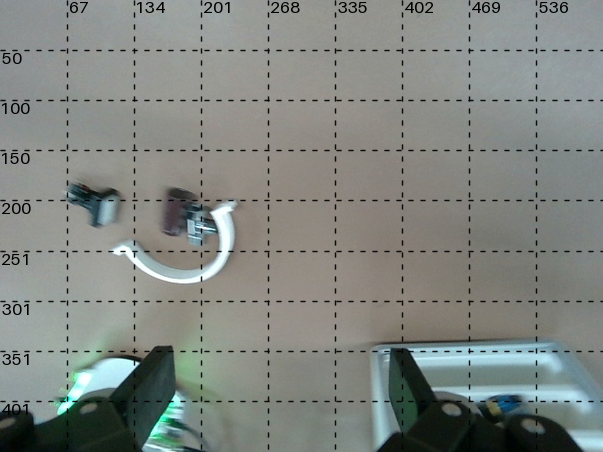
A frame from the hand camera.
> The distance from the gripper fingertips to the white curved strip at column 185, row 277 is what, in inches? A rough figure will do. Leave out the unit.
16
